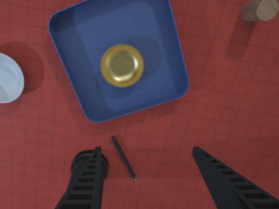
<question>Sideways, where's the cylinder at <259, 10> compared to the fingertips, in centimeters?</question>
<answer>Right by 21.9 cm</answer>
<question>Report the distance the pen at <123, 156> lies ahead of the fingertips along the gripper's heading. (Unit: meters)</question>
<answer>0.297 m</answer>
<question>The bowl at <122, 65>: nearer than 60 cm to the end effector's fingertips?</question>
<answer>Yes</answer>
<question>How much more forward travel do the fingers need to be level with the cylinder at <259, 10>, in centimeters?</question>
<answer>24.9 cm</answer>
